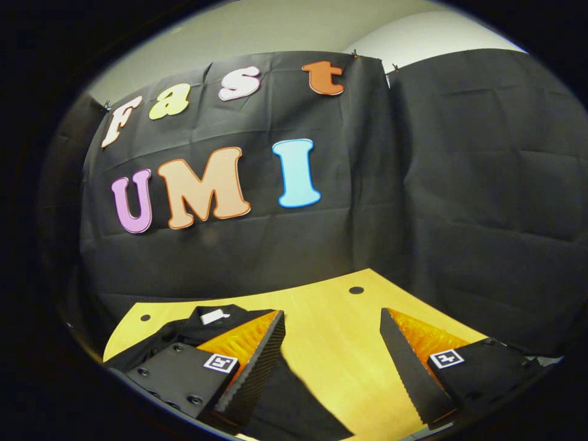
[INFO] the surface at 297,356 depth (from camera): 35.2 cm.
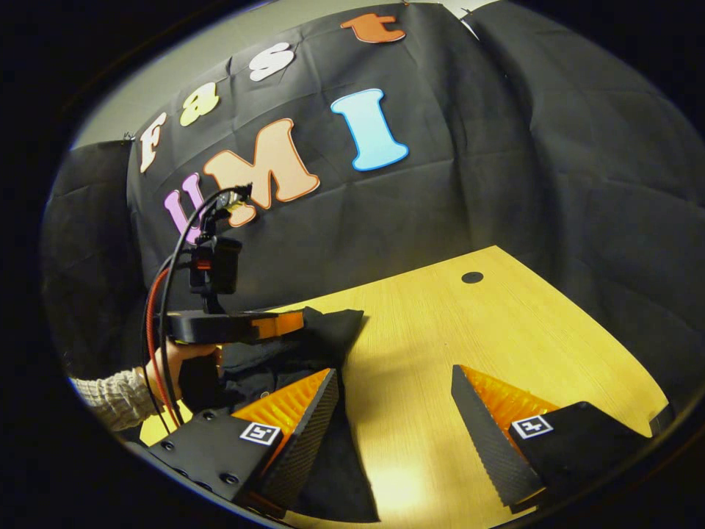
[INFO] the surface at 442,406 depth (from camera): 24.9 cm.
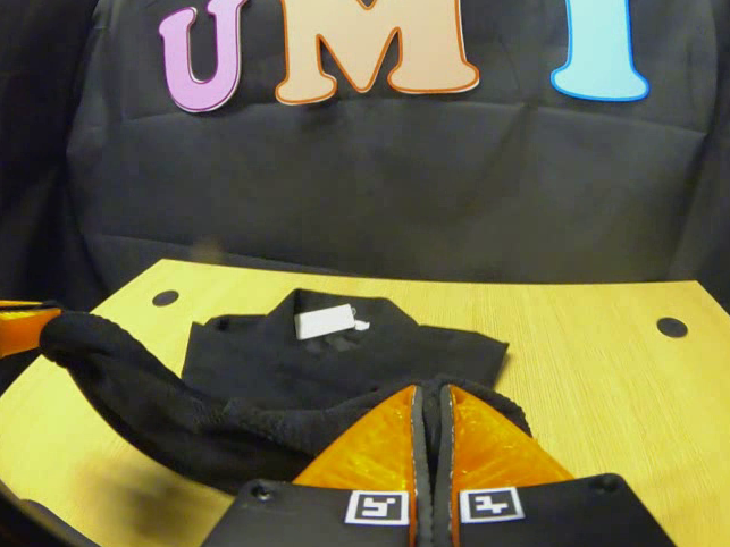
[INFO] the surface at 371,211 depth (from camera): 63.9 cm.
